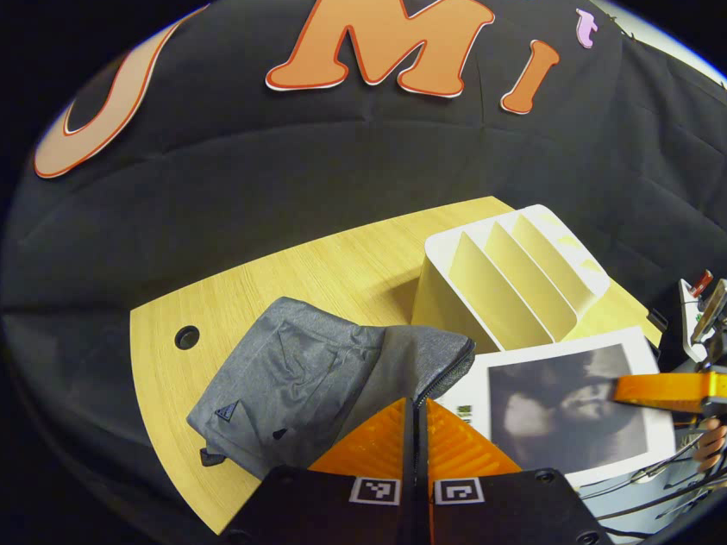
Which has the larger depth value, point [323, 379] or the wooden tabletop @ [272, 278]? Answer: the wooden tabletop @ [272, 278]
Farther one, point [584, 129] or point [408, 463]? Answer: point [584, 129]
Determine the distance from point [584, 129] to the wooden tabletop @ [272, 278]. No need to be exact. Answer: 125 cm
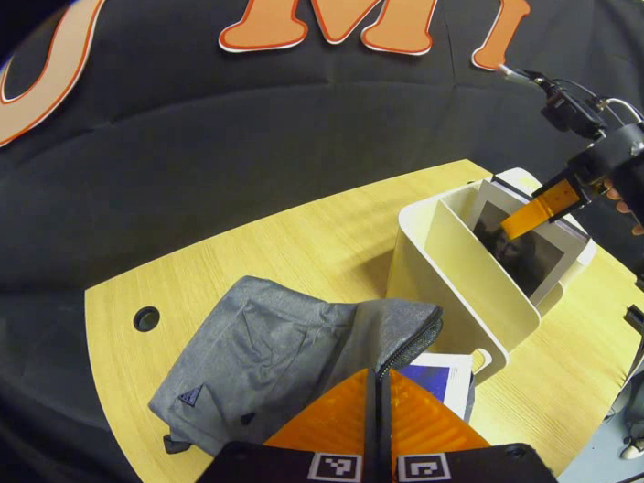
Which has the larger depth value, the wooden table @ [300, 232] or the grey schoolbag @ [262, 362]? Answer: the wooden table
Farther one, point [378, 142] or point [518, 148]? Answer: point [518, 148]
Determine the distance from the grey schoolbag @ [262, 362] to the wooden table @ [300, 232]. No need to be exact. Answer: 31 cm
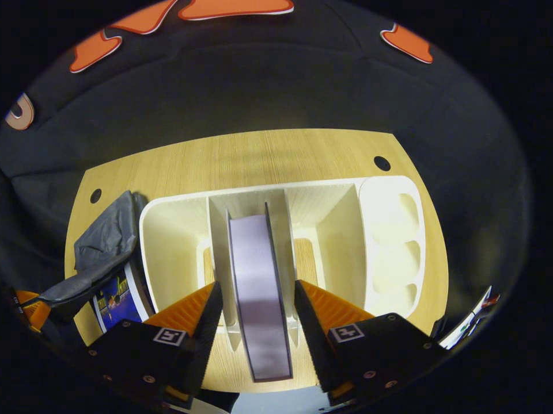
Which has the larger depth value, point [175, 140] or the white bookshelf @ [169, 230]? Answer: point [175, 140]
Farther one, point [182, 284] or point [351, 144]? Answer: point [351, 144]
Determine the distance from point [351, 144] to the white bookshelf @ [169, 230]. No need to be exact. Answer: 49 cm
